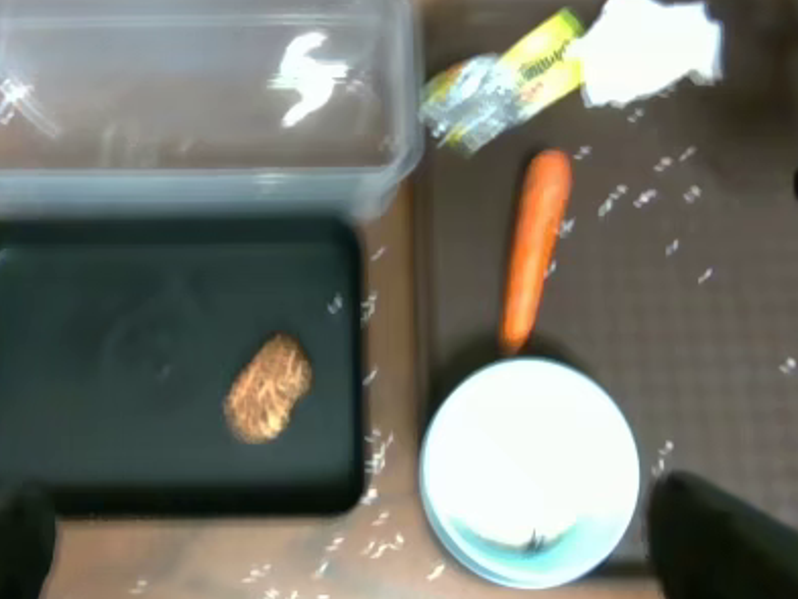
[request] left or right: which way does the orange carrot-like stick seen at (544, 198) go to reach the shallow black tray seen at (106, 316)?
(1) right
(2) left
[reply] 2
[request] Moving forward 0.5 m, would the gripper's fingertips go farther than the shallow black tray seen at (106, 316)?
(1) Yes
(2) No
[reply] 1
[request] To reach the shallow black tray seen at (106, 316), which vertical direction in the picture must the orange carrot-like stick seen at (544, 198) travel?
(1) up
(2) down
[reply] 2
